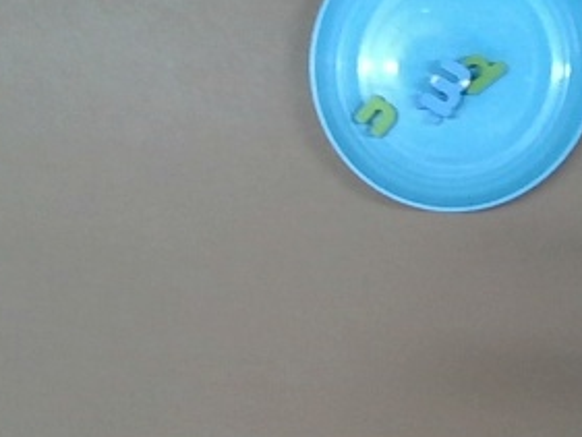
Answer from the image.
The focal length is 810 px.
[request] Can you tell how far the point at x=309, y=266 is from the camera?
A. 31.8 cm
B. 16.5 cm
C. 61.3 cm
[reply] C.
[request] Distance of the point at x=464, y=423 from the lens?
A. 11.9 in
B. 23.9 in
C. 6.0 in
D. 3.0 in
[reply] B.
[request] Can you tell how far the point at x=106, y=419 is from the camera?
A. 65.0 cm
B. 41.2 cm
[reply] A.
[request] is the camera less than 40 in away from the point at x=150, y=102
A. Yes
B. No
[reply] A.
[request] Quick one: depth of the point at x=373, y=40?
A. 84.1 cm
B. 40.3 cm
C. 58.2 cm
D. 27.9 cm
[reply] C.
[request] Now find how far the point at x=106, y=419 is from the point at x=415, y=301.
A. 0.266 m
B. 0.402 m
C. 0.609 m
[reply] A.
